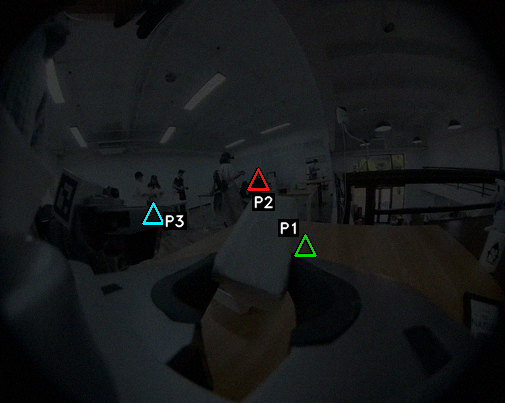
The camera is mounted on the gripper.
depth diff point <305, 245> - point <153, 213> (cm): 33
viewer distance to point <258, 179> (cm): 380
